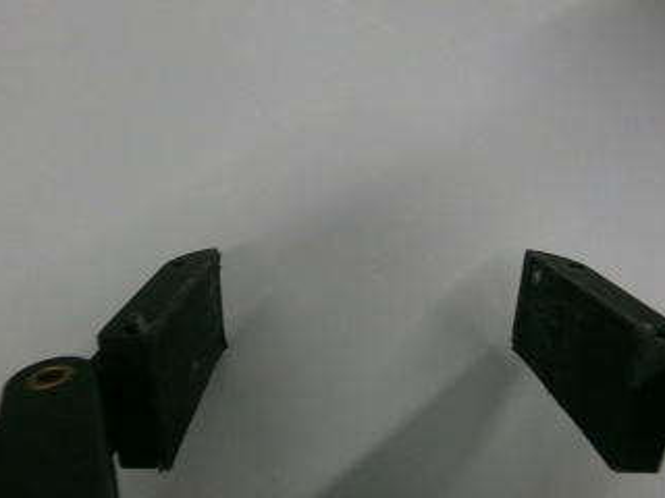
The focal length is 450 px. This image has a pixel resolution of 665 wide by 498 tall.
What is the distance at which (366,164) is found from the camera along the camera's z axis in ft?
0.436

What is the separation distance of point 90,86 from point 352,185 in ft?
0.308

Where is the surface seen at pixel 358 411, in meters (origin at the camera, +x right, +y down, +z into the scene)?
(0.006, 0.037, 0.103)

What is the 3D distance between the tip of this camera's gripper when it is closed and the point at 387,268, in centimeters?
0.8

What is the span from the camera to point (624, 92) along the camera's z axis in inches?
5.77

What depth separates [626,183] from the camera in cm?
13.0

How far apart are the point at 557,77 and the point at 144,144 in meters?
0.135

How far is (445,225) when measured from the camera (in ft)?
0.408

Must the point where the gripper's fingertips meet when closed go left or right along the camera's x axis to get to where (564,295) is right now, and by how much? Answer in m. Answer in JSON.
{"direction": "right", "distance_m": 0.031}

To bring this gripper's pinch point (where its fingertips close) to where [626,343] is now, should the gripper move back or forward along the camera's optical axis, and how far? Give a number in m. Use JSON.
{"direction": "back", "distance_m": 0.049}

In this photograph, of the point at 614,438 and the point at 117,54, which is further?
the point at 117,54

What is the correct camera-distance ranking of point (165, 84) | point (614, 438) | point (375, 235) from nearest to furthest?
point (614, 438), point (375, 235), point (165, 84)

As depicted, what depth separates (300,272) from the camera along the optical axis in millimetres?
118

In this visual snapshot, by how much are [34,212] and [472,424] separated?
128 millimetres

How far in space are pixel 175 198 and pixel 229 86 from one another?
0.146 feet

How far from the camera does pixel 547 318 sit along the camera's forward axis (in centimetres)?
8.2

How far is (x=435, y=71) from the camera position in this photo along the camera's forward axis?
15.0 centimetres

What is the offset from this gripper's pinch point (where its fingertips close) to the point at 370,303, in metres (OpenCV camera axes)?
(0.001, 0.006, 0.001)

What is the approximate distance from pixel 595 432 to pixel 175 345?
6.8 cm

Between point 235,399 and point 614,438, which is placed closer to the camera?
point 614,438

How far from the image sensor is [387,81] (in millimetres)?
148

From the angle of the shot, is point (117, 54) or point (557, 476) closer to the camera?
point (557, 476)

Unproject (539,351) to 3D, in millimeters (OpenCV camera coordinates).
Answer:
(39, 19, 85)

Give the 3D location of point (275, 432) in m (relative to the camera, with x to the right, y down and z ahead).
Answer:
(-0.013, 0.041, 0.101)

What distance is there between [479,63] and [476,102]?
18mm

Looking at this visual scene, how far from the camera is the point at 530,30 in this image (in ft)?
0.523

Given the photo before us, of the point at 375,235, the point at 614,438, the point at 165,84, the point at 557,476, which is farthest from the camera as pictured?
the point at 165,84
